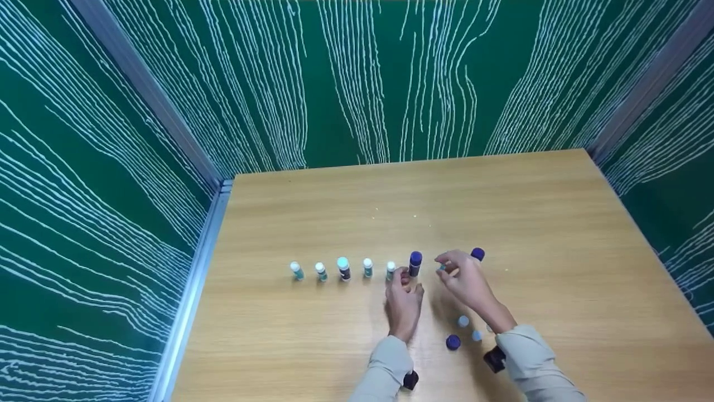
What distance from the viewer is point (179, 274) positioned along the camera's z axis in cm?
81.2

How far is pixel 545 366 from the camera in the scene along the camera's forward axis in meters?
0.417

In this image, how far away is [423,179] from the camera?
34.76 inches

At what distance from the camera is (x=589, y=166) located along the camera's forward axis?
0.829 meters

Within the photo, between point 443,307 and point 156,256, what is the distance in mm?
697

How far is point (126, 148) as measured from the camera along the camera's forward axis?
2.169 feet

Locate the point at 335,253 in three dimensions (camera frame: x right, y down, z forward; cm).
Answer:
(-2.0, 13.4, 78.8)

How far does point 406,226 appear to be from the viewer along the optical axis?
2.639 feet

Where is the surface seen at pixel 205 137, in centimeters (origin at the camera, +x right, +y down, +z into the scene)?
(-40.9, -19.6, 87.0)

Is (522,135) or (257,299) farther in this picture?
(522,135)

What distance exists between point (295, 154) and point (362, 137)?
0.715 ft

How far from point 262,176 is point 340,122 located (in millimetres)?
336

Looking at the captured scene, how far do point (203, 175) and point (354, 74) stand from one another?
587 mm

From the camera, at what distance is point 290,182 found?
93.9 cm

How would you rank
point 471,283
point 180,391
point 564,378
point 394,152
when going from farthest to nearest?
point 394,152, point 180,391, point 471,283, point 564,378

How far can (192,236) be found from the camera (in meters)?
0.899

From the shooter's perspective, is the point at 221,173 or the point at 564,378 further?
the point at 221,173

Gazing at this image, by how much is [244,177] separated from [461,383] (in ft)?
2.702

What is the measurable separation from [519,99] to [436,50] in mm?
276

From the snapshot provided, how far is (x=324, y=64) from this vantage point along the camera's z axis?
2.220 ft

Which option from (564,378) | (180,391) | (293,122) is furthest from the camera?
(293,122)

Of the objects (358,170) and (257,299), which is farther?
(358,170)

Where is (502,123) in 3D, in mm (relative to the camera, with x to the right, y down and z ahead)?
(448, -224, 826)
